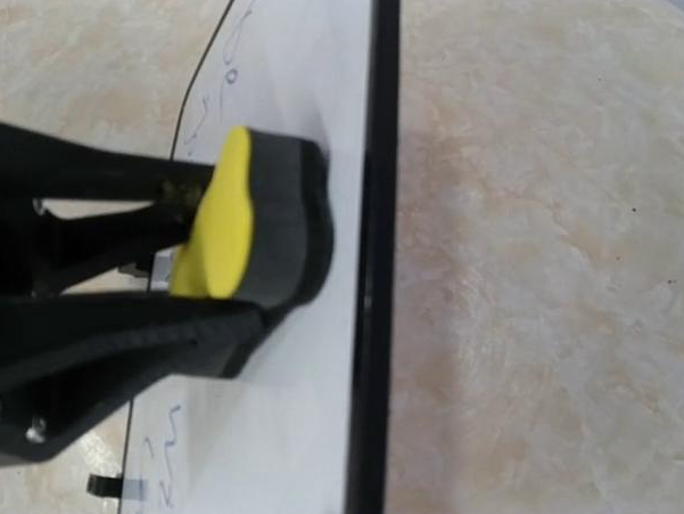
1. Is distance camera to point x=565, y=334 smaller than 20 centimetres?
No
2. Range to point x=680, y=398 (cm)? Digits only.
31.2
3. Can you tell if point x=167, y=446 is closer to the camera than point x=82, y=15?
Yes
4. In this picture, how far from the camera is point x=173, y=13 (cm)? Digits only.
48.6
5. what's the real distance point x=167, y=446 to point x=173, y=13
In cm, please. Digits only.
40.0
6. Find the depth of point x=171, y=72. In cm, please. Digits only.
46.1
